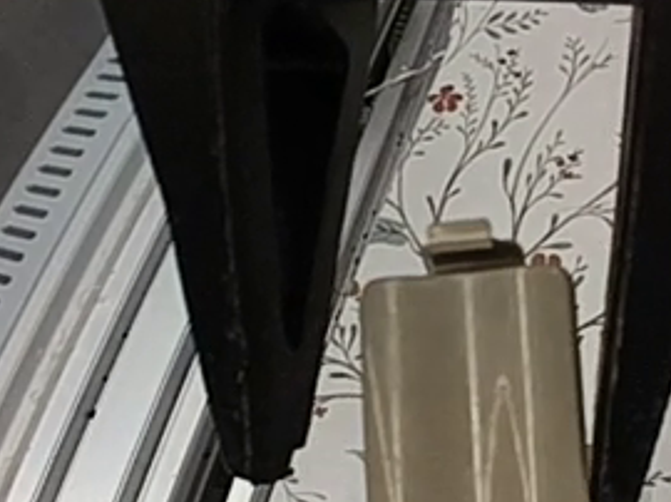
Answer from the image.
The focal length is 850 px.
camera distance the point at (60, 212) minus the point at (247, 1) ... 25 centimetres.
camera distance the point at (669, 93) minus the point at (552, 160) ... -25 centimetres.
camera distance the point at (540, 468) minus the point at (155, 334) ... -22 centimetres.
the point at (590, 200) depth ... 31 centimetres.
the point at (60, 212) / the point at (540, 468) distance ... 30 centimetres.
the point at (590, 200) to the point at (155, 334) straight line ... 17 centimetres.
